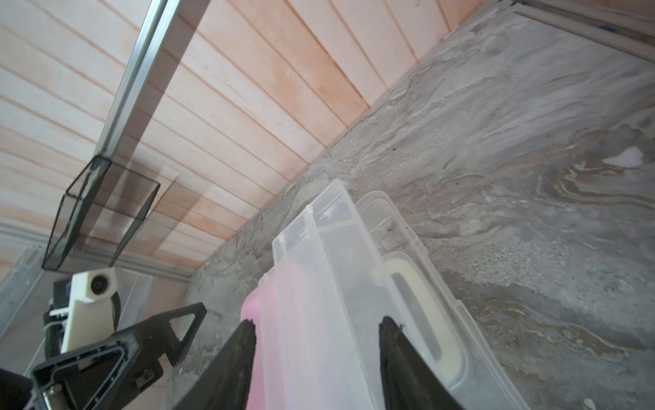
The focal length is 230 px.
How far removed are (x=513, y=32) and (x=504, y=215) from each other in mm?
264

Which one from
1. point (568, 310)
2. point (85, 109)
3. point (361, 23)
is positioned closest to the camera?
point (568, 310)

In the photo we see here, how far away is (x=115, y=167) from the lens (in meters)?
0.568

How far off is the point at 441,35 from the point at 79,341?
0.688m

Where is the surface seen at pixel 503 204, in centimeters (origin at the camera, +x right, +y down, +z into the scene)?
(21.5, 0.3, 25.6)

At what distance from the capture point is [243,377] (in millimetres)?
80

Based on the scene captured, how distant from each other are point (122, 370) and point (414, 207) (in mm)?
358

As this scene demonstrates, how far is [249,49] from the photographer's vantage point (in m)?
0.434

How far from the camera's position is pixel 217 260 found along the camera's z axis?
2.487 feet

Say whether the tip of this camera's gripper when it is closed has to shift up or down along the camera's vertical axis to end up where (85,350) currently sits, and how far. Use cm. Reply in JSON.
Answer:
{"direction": "down", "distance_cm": 6.7}

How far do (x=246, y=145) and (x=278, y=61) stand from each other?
0.200 m

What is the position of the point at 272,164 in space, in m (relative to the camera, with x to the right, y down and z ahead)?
(-0.106, -0.093, 0.614)

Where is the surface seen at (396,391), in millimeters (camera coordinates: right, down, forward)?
(29, 61, 78)

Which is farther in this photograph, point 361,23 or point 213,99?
point 213,99

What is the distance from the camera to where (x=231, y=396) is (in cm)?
7.1

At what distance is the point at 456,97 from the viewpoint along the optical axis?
0.352 m

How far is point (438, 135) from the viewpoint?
34.8cm

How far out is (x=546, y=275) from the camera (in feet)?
0.691

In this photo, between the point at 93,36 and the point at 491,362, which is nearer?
the point at 491,362

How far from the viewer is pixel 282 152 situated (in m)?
0.591

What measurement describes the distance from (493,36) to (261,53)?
387mm

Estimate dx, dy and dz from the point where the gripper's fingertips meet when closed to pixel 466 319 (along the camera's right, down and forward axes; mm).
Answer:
(164, 65, 145)

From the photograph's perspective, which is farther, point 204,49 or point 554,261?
point 204,49

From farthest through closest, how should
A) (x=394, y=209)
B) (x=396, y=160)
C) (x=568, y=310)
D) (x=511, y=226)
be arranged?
(x=396, y=160)
(x=394, y=209)
(x=511, y=226)
(x=568, y=310)

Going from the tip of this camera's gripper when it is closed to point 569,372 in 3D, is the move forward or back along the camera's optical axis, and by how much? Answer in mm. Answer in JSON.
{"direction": "forward", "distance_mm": 87}

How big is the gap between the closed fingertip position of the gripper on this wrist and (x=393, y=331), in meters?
0.033

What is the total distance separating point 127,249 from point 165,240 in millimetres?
148
